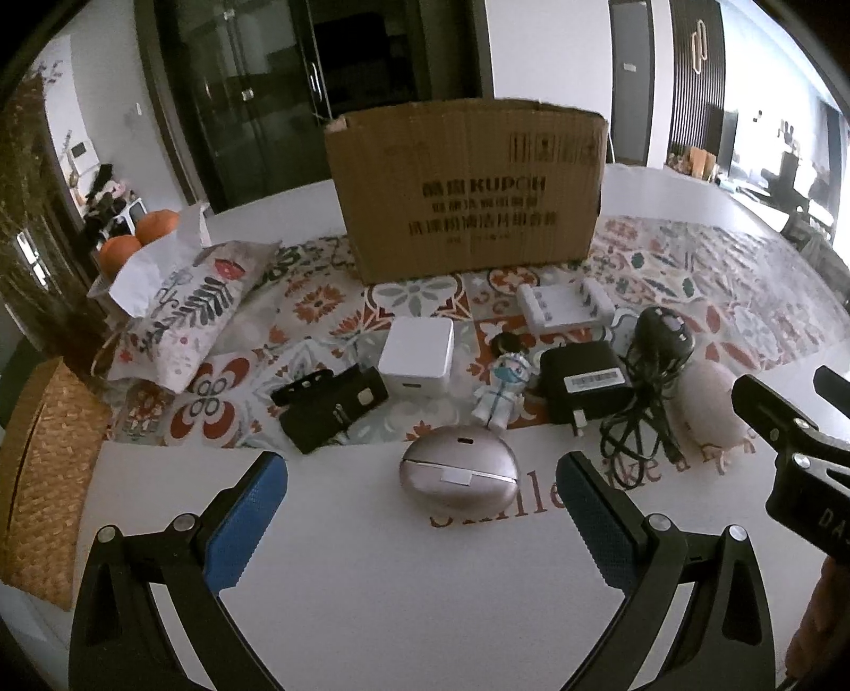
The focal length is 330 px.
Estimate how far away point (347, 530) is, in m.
0.16
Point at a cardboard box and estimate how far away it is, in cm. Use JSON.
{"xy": [470, 183], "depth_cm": 22.1}
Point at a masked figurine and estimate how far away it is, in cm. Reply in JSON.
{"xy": [511, 370], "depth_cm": 18.9}
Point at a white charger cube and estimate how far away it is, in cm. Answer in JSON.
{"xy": [414, 365], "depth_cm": 20.4}
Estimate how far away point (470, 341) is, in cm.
24.2
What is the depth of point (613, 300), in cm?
25.6
